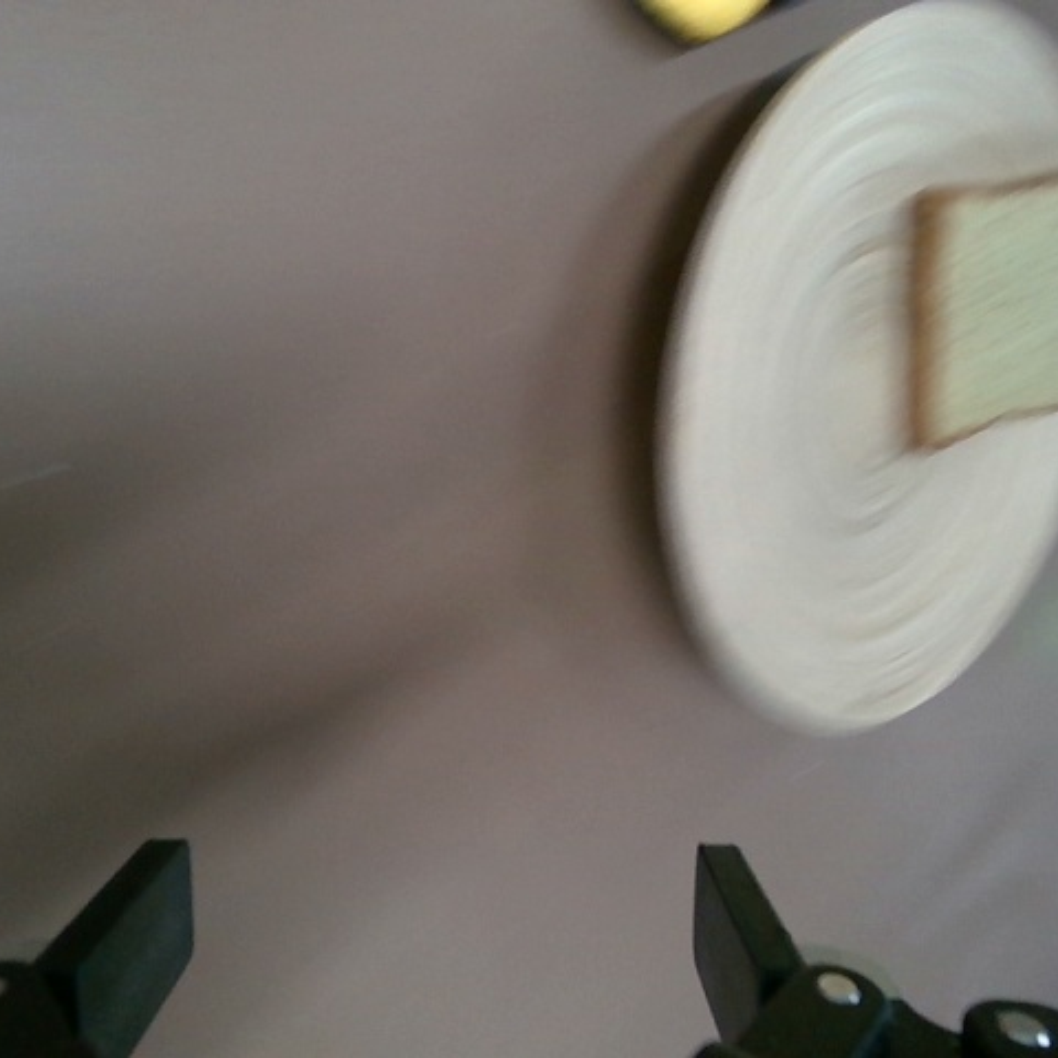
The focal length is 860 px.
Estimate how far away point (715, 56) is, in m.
0.308
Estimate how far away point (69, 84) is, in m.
0.204
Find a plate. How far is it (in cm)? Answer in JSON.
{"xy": [849, 563], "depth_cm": 38.4}
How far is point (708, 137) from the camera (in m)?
0.314
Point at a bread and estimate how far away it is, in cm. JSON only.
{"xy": [1039, 276], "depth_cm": 38.3}
